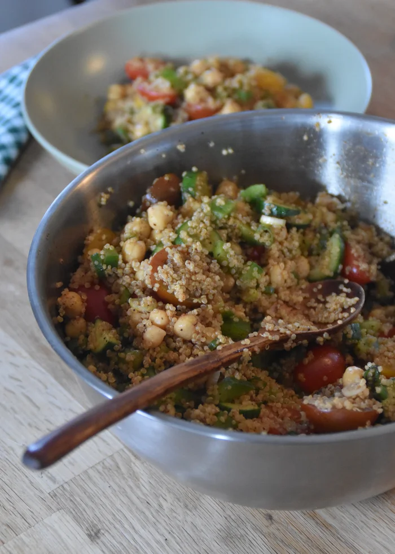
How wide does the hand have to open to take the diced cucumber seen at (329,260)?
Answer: 1.6 cm
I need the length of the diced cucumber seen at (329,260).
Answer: 3.6 cm
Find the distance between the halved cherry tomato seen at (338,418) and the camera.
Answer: 45.7 cm
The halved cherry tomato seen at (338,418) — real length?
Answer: 3.8 cm
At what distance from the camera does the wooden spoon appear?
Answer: 44.9 cm
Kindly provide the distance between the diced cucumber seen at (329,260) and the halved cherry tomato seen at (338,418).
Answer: 14.1 cm
